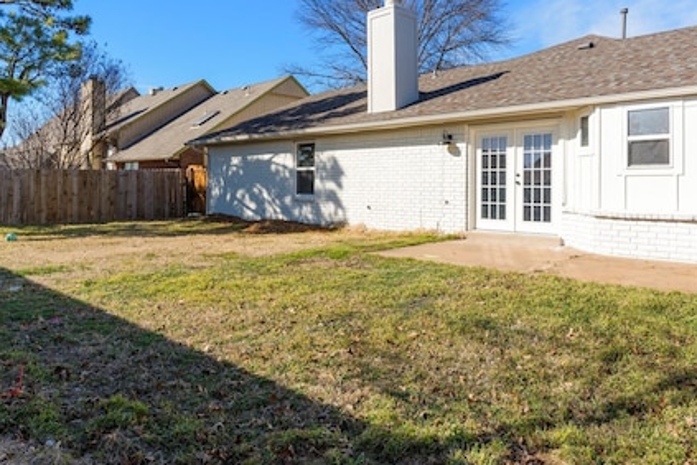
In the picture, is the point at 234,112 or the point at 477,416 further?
the point at 234,112

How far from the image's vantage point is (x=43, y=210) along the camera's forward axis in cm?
1560

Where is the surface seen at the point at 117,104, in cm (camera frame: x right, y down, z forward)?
(-1060, -591, 2445)

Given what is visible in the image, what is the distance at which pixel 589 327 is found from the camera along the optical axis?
446 centimetres

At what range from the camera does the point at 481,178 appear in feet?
34.7

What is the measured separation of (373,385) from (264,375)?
0.76 m

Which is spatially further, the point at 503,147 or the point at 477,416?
the point at 503,147

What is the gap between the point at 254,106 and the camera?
2387 cm

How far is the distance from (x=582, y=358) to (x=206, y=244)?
8.16 metres

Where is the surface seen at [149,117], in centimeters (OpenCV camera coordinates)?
(-1031, -597, 2748)

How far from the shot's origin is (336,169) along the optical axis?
1328 centimetres

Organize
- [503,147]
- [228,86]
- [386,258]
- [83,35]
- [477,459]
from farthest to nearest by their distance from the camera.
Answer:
[228,86] → [83,35] → [503,147] → [386,258] → [477,459]

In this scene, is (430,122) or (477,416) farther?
(430,122)

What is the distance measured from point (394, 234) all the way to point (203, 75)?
21939mm

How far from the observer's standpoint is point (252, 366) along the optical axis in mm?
3800

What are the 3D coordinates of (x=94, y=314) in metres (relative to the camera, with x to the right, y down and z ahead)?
(-2.46, 0.78, 5.22)

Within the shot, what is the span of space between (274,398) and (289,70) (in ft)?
88.1

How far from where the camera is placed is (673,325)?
4463 mm

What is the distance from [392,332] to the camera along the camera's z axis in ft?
14.7

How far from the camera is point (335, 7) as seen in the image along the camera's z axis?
2595 cm

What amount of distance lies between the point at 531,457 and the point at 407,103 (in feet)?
35.7

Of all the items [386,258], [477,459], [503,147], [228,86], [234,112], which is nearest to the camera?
[477,459]

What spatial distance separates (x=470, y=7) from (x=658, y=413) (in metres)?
25.2
